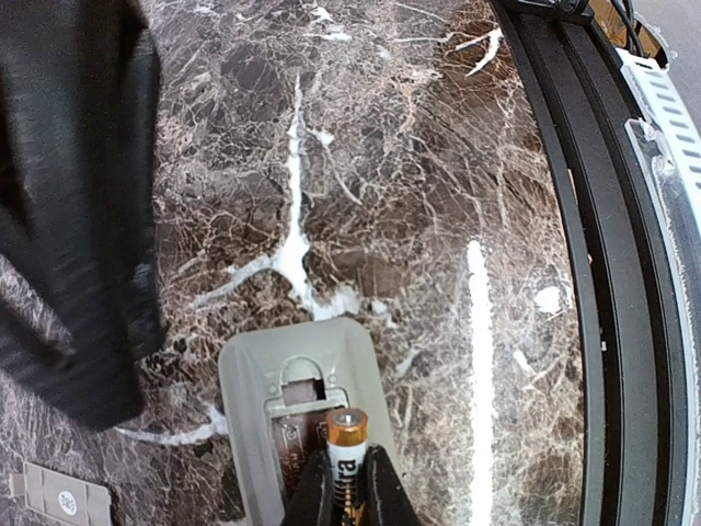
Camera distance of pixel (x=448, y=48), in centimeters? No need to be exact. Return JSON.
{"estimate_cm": 18}
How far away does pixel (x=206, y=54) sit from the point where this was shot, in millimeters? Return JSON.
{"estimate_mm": 190}
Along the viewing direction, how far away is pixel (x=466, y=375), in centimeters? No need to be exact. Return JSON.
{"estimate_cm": 12}
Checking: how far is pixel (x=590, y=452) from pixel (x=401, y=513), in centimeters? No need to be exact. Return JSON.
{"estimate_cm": 10}
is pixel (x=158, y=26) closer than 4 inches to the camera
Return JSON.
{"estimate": false}
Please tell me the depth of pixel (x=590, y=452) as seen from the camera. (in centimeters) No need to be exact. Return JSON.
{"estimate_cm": 11}
